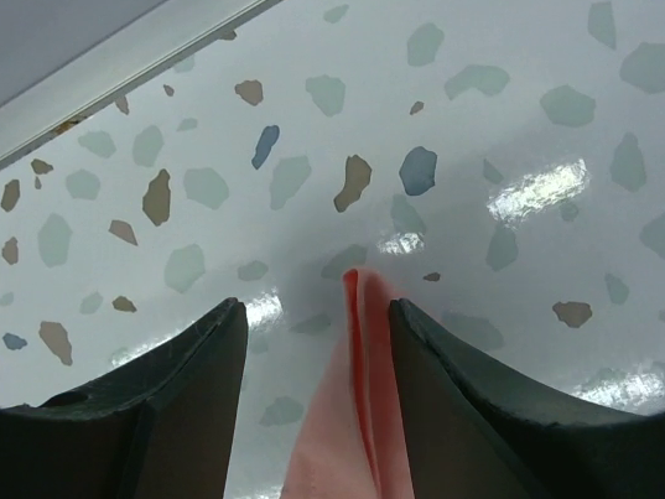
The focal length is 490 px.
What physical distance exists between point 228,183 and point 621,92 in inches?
5.10

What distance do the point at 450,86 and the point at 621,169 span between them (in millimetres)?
58

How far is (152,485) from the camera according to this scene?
6.8 centimetres

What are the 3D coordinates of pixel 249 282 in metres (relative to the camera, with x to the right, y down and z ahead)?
(-0.030, 0.012, 0.175)

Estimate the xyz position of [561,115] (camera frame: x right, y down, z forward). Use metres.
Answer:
(0.071, -0.041, 0.151)

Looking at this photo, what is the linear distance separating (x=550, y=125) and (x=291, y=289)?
0.326 ft

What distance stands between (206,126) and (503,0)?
107 mm

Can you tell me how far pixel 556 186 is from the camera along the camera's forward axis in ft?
0.501

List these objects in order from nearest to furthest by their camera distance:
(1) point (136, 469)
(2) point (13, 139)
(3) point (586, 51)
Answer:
(1) point (136, 469), (3) point (586, 51), (2) point (13, 139)

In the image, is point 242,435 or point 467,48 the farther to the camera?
point 242,435

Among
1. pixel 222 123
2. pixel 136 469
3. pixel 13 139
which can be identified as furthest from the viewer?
pixel 13 139

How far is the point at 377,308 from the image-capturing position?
0.164m

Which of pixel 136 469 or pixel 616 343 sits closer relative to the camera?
pixel 136 469

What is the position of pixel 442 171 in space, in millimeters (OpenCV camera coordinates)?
(36, -25, 159)

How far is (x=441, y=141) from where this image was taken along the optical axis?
15.9 cm

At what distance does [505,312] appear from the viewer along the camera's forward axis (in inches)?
6.21

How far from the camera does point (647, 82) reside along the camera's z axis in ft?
0.479

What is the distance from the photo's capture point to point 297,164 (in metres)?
0.169

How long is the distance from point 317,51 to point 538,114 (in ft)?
0.245

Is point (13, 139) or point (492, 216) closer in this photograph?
point (492, 216)

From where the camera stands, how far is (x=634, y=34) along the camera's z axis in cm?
14.6

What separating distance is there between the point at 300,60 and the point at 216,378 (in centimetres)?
11.2

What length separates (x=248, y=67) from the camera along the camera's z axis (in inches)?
6.73
